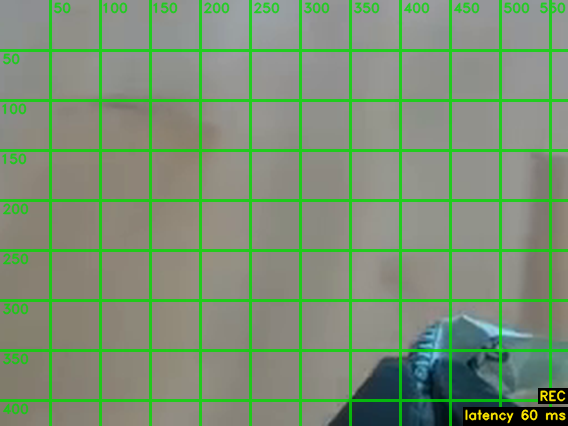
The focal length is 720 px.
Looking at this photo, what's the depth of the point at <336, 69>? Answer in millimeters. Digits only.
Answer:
216
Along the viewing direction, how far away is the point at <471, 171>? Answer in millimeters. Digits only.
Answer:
205
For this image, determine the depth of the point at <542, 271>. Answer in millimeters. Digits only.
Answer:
193
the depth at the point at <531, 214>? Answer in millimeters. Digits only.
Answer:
200
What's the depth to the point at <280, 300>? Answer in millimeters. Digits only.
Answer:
187
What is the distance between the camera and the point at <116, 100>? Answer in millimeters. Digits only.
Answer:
208
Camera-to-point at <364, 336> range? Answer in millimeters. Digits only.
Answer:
184
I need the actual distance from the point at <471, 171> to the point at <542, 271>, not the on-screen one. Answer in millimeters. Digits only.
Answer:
35
